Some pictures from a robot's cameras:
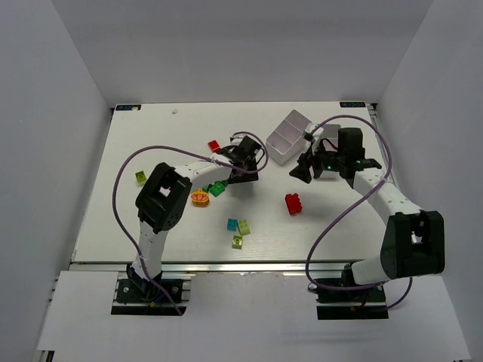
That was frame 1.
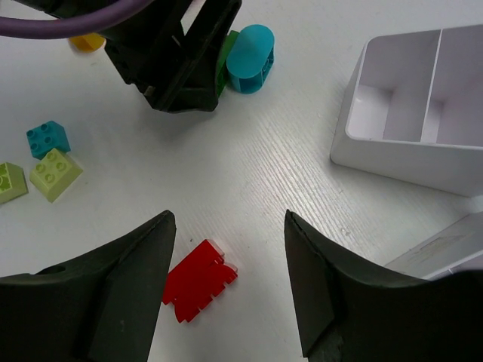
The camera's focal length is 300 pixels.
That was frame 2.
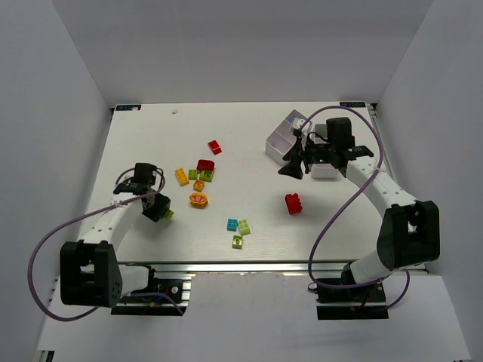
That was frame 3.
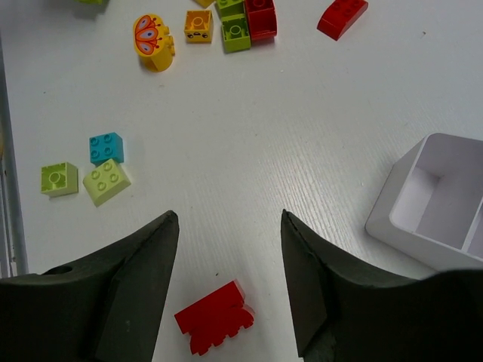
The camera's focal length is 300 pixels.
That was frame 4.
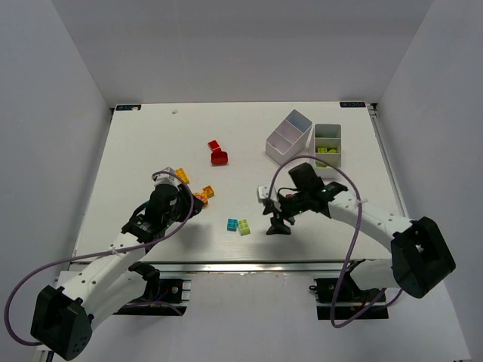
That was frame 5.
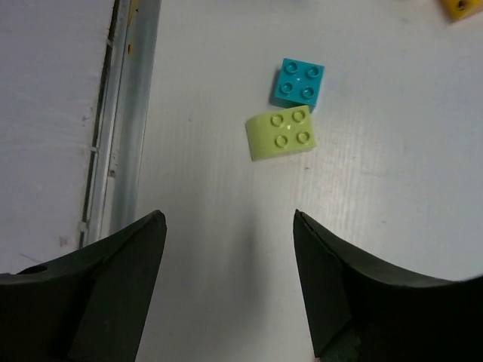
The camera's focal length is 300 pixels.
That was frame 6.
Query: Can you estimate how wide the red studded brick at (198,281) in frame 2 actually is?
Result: about 5.8 cm
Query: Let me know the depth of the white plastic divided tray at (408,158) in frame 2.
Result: about 22.9 cm
